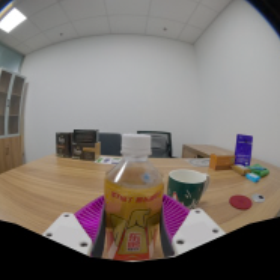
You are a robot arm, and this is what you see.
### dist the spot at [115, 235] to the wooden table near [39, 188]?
33.7 cm

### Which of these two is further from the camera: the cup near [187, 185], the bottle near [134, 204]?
the cup

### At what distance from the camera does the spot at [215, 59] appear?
131.0 cm

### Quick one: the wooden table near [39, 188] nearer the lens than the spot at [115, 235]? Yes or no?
no

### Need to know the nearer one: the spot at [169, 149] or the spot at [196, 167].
the spot at [196, 167]

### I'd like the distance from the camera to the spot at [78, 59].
163.6 cm

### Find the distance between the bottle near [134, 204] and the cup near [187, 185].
16.7 cm

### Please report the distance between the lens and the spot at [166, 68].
181.1 cm

